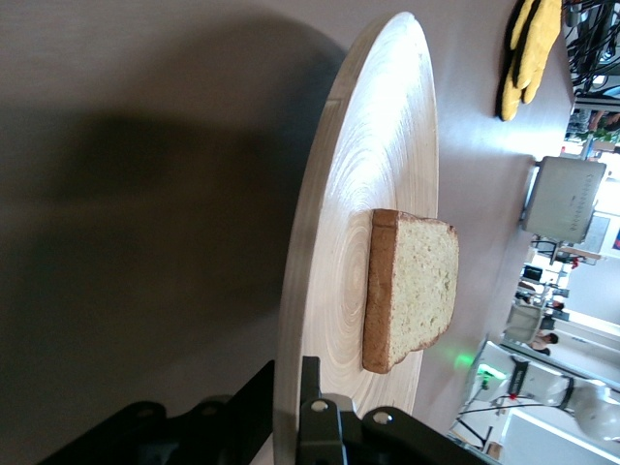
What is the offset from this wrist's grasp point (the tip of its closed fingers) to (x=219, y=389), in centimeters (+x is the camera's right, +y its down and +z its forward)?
(-4.6, 3.0, 6.0)

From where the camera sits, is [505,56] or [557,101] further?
[557,101]

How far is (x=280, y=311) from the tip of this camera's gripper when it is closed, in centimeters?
5.9

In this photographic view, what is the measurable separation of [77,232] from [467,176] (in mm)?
533

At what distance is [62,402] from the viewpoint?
0.148 metres

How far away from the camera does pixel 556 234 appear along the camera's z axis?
1.131 metres

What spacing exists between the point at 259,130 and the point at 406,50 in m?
0.098

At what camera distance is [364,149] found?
8.40 inches

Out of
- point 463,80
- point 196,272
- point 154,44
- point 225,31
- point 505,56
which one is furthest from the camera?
point 505,56

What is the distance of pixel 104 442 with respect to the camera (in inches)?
3.92

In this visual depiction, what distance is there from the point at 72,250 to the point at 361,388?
19.8 cm

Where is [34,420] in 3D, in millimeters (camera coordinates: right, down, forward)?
(-106, 70, 141)

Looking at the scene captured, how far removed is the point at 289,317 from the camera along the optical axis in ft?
0.384

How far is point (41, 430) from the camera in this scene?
0.474 ft

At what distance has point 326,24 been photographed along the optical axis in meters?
0.217

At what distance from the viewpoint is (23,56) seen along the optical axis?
11.1 centimetres

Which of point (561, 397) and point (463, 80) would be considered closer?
point (463, 80)

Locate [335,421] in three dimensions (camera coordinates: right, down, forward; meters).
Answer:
(0.007, 0.054, 0.108)

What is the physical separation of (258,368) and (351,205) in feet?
0.415

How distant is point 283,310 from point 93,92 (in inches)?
3.89

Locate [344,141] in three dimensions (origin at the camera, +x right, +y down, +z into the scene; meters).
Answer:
(0.016, -0.047, 0.187)

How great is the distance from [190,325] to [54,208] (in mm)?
88

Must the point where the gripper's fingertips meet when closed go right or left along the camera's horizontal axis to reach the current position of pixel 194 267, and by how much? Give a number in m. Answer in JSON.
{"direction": "left", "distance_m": 0.048}

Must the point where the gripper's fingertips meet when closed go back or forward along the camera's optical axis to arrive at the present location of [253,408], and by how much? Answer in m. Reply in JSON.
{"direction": "back", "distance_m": 0.043}

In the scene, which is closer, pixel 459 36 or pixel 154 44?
pixel 154 44

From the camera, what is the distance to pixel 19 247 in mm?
123

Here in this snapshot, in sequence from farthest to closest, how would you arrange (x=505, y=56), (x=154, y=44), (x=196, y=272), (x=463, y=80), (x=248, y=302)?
(x=505, y=56) → (x=463, y=80) → (x=248, y=302) → (x=196, y=272) → (x=154, y=44)
